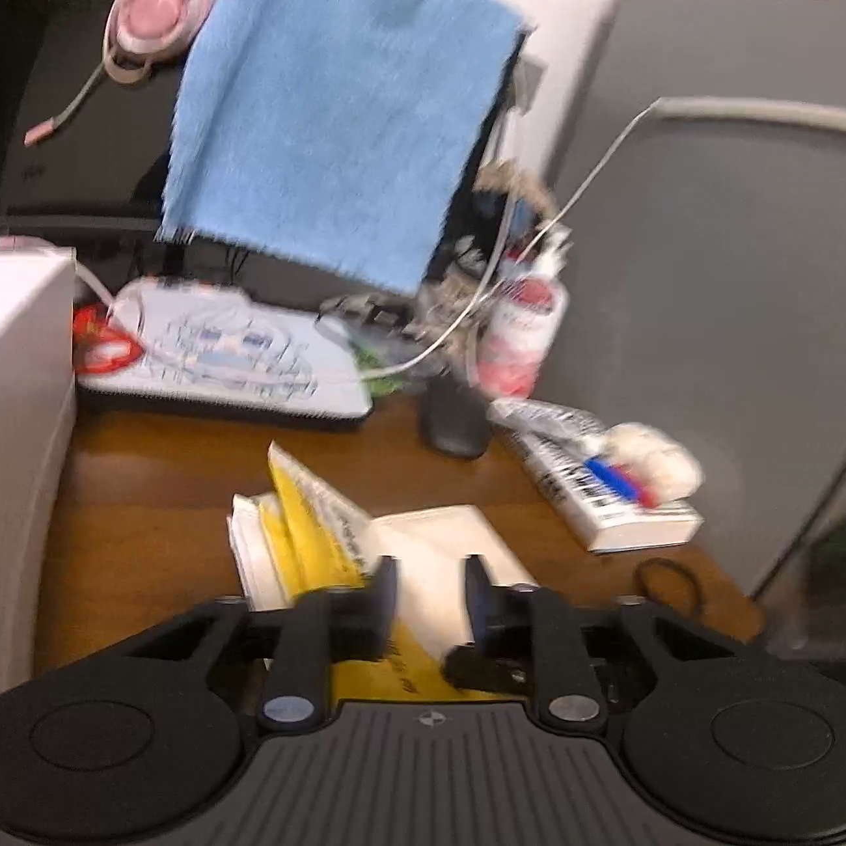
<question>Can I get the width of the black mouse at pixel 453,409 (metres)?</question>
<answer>About 0.06 metres</answer>
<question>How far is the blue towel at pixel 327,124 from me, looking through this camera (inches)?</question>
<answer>About 15 inches</answer>
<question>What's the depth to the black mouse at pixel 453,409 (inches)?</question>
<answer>About 16 inches</answer>
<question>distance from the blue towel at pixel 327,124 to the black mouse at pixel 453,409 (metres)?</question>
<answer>About 0.31 metres</answer>
